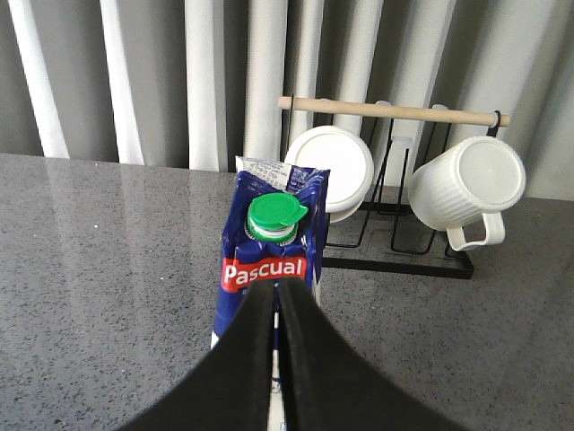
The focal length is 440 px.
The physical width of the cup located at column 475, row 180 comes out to 114 mm.
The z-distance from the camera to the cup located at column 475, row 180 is 416 mm.
